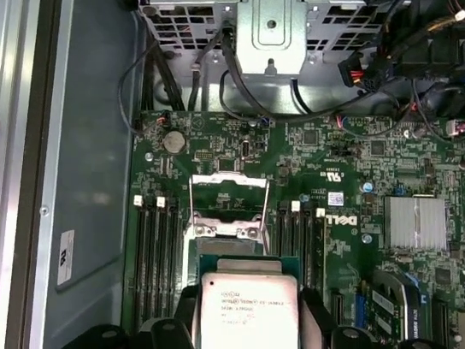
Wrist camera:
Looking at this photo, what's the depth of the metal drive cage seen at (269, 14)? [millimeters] 235 mm.
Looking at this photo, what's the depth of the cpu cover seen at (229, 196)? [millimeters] 305 mm.
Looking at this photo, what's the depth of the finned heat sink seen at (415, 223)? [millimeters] 278 mm.
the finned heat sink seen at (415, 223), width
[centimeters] 4.9 cm.
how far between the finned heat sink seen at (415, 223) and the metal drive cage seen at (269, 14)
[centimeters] 20.7 cm.
